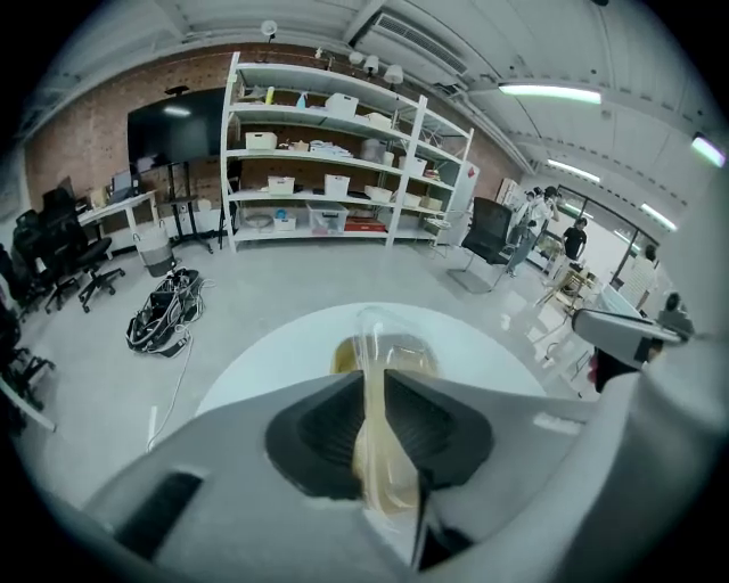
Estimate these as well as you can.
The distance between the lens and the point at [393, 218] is 7.2 feet.
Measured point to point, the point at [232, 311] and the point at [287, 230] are 3.6 feet apart.
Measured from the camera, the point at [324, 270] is 5.3 feet away.
